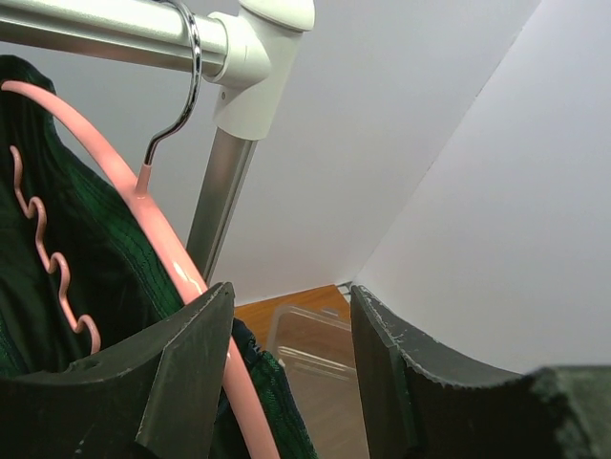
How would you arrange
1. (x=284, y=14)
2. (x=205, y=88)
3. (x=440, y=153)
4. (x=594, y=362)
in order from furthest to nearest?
1. (x=440, y=153)
2. (x=594, y=362)
3. (x=205, y=88)
4. (x=284, y=14)

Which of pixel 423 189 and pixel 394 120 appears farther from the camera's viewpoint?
pixel 423 189

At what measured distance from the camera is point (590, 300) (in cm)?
56.2

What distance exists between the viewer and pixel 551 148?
59.5 centimetres

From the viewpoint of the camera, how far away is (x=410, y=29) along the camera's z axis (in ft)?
1.647

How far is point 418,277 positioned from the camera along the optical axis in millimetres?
805

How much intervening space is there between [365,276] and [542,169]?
1.514 ft

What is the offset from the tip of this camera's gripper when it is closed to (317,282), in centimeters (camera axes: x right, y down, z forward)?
(2.1, 9.2, 72.3)

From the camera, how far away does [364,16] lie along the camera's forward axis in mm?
451

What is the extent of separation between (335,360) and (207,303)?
25.93 inches

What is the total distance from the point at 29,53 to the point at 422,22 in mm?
456

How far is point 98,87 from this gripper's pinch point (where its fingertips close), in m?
0.341

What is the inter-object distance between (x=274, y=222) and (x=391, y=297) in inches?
14.94

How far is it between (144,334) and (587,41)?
2.360 feet

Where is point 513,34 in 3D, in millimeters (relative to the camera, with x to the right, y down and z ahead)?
(340, -333, 621)

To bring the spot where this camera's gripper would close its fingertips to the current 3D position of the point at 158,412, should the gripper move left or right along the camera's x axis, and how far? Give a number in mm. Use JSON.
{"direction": "left", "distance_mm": 22}

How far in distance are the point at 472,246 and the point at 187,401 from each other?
0.702 metres

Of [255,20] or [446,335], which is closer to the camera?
[255,20]

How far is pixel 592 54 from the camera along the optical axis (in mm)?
549

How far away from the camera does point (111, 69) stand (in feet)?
1.179

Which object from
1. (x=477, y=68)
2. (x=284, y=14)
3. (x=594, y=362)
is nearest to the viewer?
(x=284, y=14)

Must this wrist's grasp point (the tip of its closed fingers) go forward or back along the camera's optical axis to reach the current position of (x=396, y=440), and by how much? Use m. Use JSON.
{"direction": "back", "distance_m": 0.073}

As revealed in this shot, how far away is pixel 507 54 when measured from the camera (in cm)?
64.3

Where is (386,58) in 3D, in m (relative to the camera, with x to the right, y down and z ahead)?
(0.104, -0.242, 0.515)

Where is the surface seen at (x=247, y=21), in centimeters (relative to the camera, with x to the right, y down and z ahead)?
(-2.3, -7.6, 13.2)

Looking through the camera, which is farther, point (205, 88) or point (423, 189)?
point (423, 189)

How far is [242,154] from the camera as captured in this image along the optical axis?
169 mm
